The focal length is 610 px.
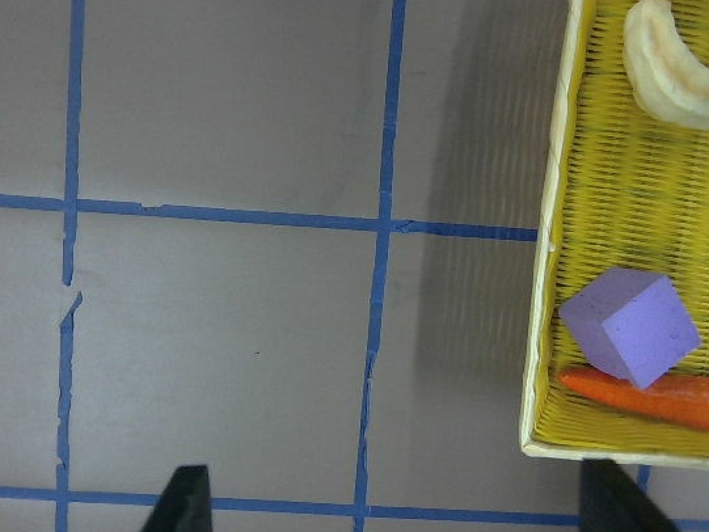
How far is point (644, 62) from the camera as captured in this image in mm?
433

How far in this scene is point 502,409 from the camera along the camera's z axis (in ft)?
1.646

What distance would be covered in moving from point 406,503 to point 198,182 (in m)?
0.311

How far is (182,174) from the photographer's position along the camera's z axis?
1.536 feet

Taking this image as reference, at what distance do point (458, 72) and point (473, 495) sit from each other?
343mm

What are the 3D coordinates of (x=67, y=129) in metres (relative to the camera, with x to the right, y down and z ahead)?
(-0.220, -0.105, 0.460)

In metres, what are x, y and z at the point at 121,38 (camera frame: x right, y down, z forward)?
(-0.176, -0.172, 0.454)

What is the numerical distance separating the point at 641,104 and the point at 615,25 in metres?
0.066

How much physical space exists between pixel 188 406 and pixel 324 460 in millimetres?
119

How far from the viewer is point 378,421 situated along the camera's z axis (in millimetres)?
498

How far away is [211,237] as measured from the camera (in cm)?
47.5

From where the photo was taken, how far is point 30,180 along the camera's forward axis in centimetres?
46.4

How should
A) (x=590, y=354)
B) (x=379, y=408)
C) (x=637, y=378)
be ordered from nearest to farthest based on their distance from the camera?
(x=637, y=378) → (x=590, y=354) → (x=379, y=408)

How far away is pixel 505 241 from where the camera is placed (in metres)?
0.487

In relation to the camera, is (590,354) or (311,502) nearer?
(590,354)

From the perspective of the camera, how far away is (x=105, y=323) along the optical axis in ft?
1.570

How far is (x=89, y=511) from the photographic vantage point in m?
0.495

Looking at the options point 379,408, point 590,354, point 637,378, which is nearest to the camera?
point 637,378

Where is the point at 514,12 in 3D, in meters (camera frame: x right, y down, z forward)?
(0.123, -0.195, 0.467)

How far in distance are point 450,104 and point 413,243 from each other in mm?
112

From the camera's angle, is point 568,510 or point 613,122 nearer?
point 613,122

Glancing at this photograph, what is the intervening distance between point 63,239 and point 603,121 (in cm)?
43.0
